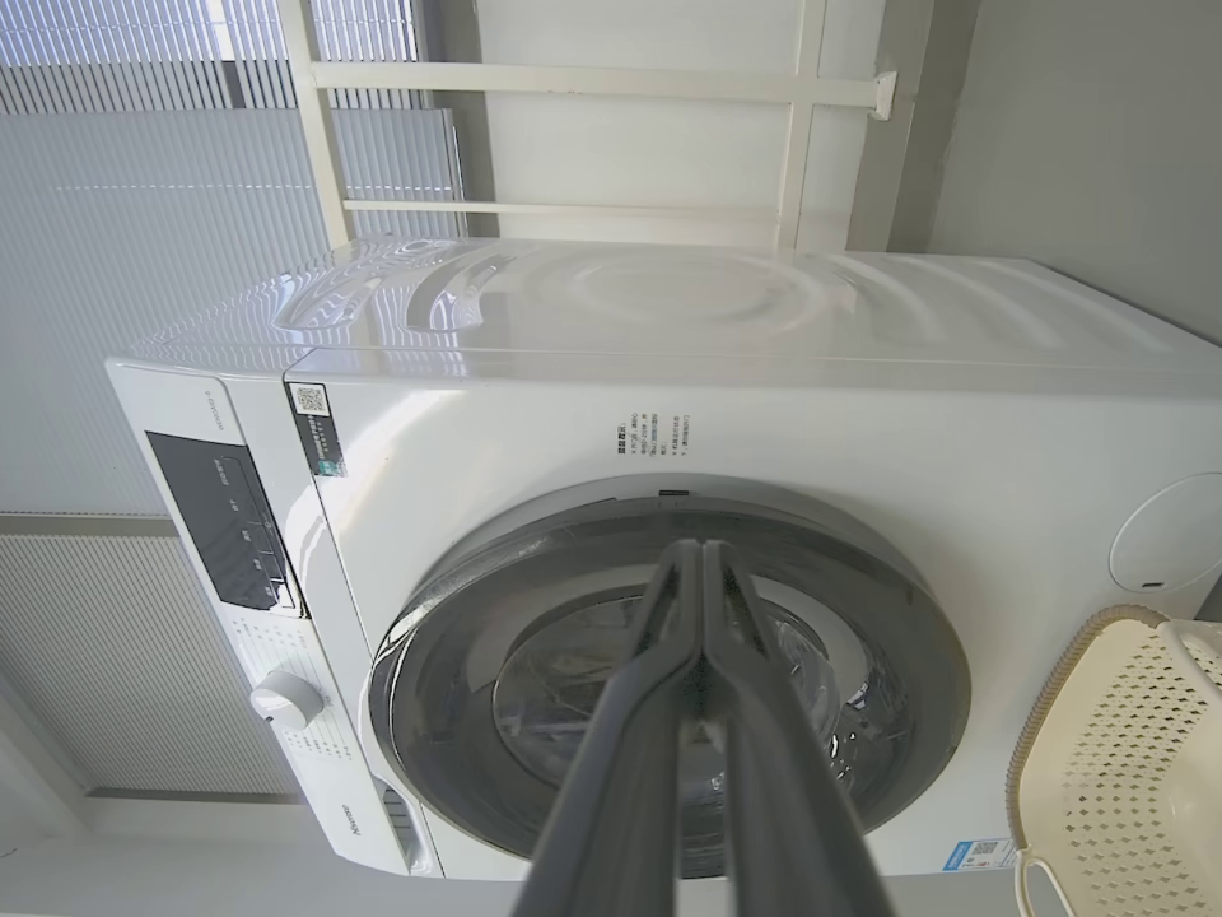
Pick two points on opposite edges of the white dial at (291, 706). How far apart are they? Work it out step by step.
Physical size ≈ 5.1 cm
Endpoints: (264, 679), (308, 723)
Apparent size = √((308 - 264)² + (723 - 679)²) = 62 px
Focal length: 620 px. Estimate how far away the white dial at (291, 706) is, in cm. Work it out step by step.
Distance = focal length · physical size / apparent size = 620 · 5.1 / 62 = 51.0 cm
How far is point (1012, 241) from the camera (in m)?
0.775
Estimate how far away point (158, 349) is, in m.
0.390
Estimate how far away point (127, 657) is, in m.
1.535
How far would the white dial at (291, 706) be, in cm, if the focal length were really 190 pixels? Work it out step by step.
Distance = focal length · physical size / apparent size = 190 · 5.1 / 62 = 15.6 cm
